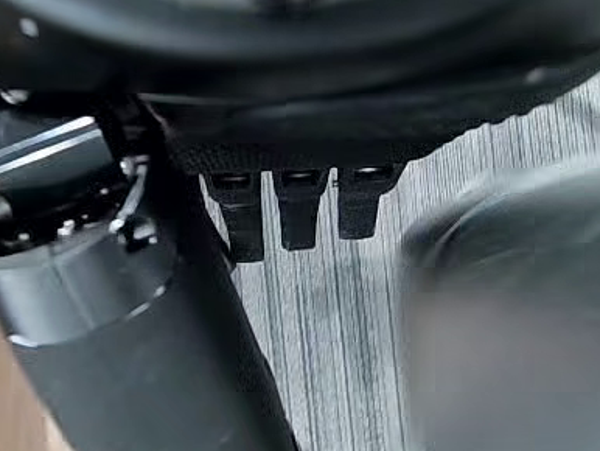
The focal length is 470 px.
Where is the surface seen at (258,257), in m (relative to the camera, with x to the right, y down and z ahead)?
(-0.014, 0.011, 0.157)

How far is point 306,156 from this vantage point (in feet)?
0.24

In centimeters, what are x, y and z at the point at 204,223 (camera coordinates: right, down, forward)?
(-1.6, 0.0, 7.6)

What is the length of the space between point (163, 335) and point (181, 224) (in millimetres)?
17

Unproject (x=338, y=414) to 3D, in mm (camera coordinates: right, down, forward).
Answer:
(54, 266, 648)

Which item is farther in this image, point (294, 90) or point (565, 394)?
point (565, 394)

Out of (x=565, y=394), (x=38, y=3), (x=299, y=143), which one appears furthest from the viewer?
(x=565, y=394)

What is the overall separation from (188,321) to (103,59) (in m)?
0.04

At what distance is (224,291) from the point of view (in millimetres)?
77

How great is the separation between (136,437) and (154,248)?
0.03 metres

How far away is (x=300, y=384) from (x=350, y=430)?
0.09m

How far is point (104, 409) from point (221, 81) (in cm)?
5.0

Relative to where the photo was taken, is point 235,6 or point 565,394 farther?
point 565,394

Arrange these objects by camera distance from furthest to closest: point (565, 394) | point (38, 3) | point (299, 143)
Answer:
point (565, 394) > point (299, 143) > point (38, 3)

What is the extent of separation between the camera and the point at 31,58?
4.9 centimetres

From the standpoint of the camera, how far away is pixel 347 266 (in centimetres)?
66.8

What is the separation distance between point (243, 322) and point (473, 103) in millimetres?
48

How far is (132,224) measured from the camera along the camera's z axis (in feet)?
0.20

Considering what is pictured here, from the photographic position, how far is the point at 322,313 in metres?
0.67

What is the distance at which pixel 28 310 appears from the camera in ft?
0.19

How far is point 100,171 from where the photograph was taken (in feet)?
0.20

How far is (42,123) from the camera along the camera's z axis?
58 mm

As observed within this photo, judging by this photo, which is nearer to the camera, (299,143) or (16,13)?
(16,13)
